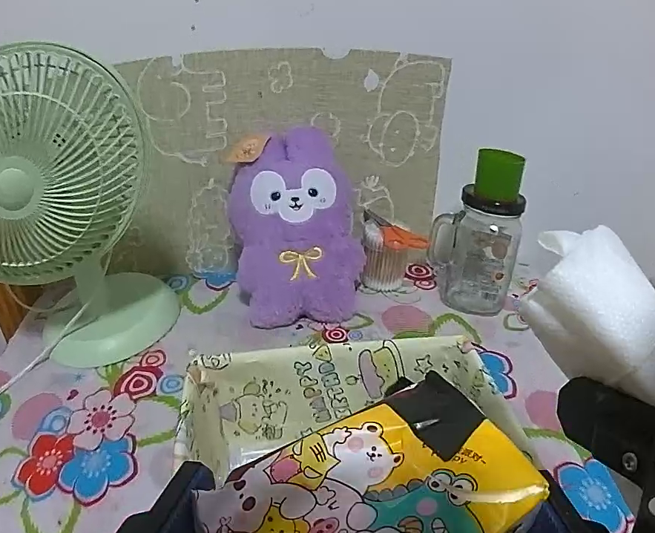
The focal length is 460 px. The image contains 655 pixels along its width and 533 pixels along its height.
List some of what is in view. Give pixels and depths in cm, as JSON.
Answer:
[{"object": "purple plush toy", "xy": [296, 237], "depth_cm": 47.0}, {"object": "yellow tissue pack", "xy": [366, 530], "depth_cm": 8.1}, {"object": "white cloth", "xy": [610, 303], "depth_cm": 8.9}, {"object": "flowered tablecloth", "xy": [63, 467], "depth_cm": 31.2}, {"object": "green desk fan", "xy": [35, 194], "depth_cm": 30.3}, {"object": "pale green fabric box", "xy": [314, 381], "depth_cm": 30.5}]

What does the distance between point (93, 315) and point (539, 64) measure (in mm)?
627

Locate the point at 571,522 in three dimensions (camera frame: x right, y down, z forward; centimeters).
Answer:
(5.0, 5.1, 7.3)

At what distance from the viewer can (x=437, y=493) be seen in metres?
0.086

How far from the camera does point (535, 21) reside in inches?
19.30

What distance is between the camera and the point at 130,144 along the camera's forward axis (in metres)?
0.340

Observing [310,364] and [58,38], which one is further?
[58,38]

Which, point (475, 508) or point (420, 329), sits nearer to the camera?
point (475, 508)

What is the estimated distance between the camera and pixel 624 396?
0.282ft

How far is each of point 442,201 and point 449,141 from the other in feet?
0.276

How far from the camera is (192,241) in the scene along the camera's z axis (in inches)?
23.06

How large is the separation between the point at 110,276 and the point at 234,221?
0.195m

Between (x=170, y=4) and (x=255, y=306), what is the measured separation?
370mm

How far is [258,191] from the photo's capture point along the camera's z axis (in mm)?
484

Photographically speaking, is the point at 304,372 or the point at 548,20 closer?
the point at 304,372

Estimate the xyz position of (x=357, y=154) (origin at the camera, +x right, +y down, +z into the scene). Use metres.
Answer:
(0.036, -0.142, 0.562)

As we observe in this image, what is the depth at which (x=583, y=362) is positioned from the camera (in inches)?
3.67

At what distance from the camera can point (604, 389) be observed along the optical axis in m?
0.090
